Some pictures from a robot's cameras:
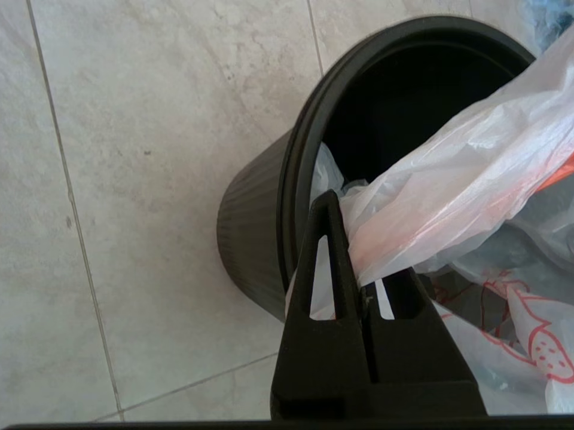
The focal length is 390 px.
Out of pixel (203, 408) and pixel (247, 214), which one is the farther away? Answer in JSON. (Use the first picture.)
{"estimate": "pixel (203, 408)"}
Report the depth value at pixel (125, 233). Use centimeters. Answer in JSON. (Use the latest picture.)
{"estimate_cm": 40.0}
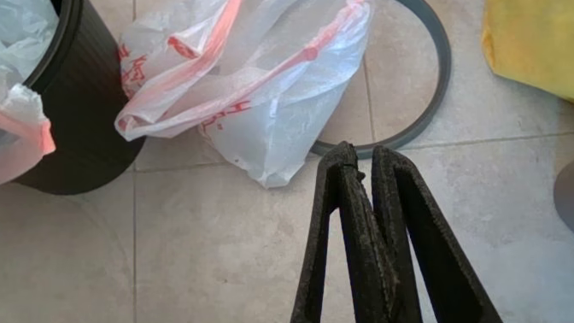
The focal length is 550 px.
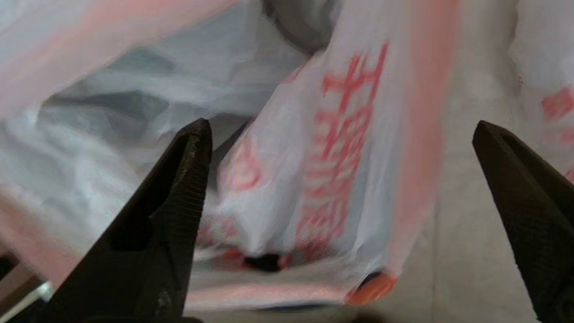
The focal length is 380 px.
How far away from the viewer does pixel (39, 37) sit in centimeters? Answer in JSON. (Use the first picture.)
{"estimate_cm": 37.5}
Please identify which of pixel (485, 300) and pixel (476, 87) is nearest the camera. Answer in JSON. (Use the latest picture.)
{"estimate": "pixel (476, 87)"}
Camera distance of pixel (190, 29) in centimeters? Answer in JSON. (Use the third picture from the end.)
{"estimate_cm": 43.2}
